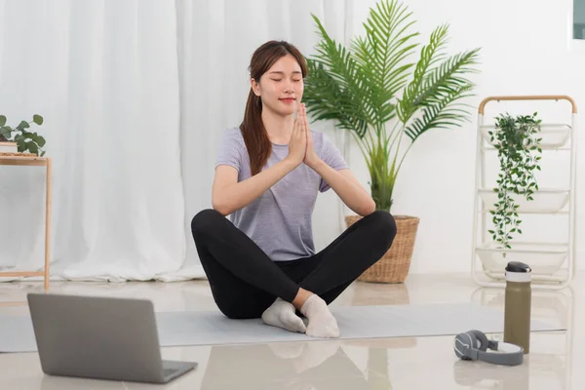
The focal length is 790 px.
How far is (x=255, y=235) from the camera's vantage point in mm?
2457

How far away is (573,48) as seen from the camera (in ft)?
13.8

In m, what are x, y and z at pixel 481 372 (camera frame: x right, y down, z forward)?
(0.44, 0.41, 1.82)

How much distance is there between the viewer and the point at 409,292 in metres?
3.31

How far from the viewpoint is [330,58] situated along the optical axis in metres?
3.72

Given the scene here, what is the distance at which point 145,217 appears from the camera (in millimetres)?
3678

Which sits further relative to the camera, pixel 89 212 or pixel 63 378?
pixel 89 212

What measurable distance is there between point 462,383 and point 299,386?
0.36 metres

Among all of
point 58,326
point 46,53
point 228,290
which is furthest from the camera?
point 46,53

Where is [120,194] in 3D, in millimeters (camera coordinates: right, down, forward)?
(-803, -2, 3678)

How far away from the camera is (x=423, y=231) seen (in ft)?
13.4

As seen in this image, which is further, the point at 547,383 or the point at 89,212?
the point at 89,212

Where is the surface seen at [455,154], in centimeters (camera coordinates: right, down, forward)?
(85, -21, 410)

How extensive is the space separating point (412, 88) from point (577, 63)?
1038 mm

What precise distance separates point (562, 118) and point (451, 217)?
805 millimetres

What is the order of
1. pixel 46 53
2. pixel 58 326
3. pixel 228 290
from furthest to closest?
1. pixel 46 53
2. pixel 228 290
3. pixel 58 326

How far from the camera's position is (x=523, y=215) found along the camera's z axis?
13.6ft

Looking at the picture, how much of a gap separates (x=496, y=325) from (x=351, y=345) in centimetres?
57

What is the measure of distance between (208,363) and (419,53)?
2.55m

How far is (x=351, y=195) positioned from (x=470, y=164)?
1908 mm

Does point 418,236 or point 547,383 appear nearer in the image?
point 547,383

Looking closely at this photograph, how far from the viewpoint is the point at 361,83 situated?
385 cm

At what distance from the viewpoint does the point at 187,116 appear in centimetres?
376
